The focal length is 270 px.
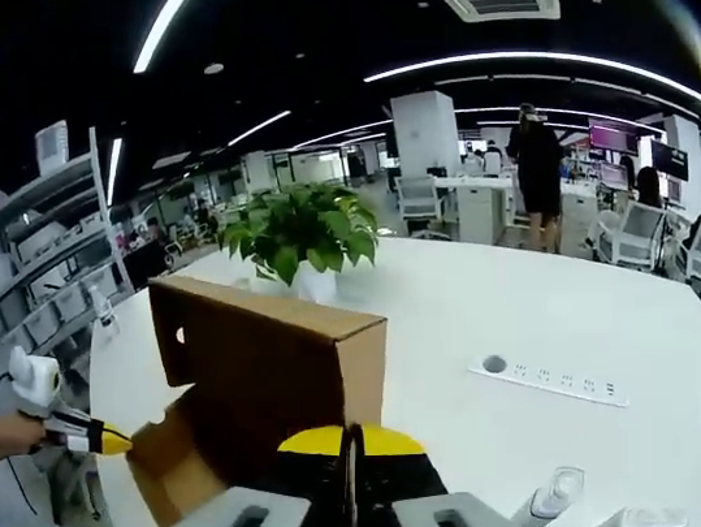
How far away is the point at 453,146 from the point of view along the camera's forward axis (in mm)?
5006

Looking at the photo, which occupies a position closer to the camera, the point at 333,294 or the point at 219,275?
the point at 333,294

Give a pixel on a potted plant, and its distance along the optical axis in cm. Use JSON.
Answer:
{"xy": [301, 234], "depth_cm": 57.9}

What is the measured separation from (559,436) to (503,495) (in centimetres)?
11.4

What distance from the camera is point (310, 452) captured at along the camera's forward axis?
0.249 feet

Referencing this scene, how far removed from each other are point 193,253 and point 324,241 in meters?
5.074

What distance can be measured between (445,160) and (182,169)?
5.611m

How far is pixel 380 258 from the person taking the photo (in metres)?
0.940

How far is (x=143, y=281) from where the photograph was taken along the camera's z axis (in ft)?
6.776

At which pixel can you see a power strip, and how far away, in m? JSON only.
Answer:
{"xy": [555, 380], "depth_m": 0.305}

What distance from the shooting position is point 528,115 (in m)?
1.876

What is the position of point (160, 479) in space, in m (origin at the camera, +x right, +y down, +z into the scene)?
(-0.277, 0.297, 0.228)

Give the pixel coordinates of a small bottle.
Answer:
(550, 493)

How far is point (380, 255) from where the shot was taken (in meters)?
0.963

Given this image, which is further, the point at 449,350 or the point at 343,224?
the point at 343,224

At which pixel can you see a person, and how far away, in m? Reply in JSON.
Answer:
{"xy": [539, 156], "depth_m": 1.903}

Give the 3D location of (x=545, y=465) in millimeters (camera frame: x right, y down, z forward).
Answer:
(230, 224, 192)

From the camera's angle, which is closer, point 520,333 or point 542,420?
point 542,420

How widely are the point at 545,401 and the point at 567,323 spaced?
22.8 centimetres

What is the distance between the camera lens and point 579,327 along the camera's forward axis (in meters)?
0.396

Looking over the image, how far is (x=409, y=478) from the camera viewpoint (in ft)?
0.206
